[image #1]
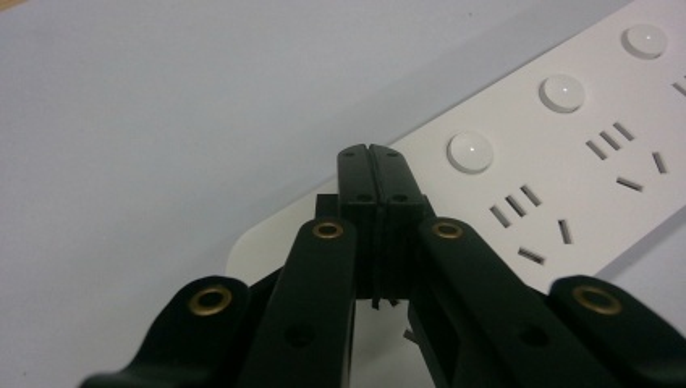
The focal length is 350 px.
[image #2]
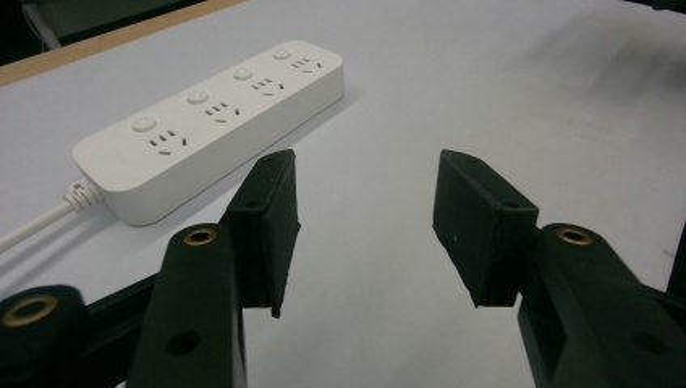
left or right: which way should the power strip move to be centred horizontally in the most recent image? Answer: right
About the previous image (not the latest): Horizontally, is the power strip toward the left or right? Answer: right
